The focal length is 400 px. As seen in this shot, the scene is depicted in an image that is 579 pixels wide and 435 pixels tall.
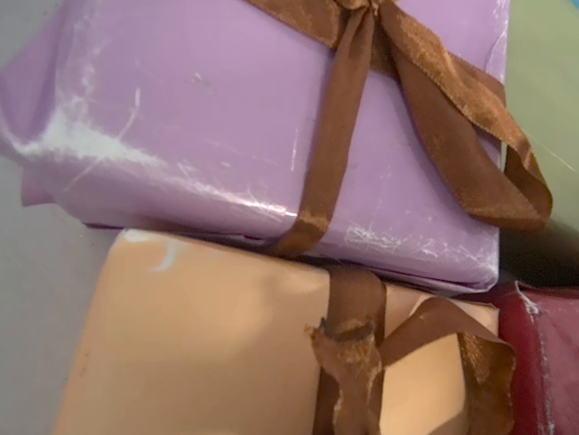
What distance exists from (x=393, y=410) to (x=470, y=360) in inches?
1.23

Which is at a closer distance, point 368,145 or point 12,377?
point 368,145

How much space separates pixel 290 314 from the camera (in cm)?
11.0

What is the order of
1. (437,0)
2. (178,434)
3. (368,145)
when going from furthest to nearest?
(437,0) > (368,145) > (178,434)

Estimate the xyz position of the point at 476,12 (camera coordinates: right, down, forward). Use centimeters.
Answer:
(7.2, -7.3, 14.5)

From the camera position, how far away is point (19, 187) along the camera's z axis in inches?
6.18

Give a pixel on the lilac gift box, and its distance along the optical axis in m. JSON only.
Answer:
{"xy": [203, 90], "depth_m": 0.102}

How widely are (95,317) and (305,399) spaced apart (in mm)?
54

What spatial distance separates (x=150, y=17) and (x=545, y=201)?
0.14 metres

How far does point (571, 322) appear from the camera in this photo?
0.443 feet

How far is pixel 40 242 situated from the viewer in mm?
156

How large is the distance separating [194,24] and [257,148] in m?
0.03

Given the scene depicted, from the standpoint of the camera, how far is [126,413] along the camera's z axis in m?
0.09

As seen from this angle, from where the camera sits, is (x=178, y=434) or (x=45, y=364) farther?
(x=45, y=364)

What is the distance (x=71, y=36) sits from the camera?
96 mm

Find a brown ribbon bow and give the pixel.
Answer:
(357,354)

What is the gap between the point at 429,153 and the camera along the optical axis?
0.396ft

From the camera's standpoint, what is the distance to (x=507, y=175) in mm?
135

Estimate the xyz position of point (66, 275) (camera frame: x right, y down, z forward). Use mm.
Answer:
(-76, 20, 156)
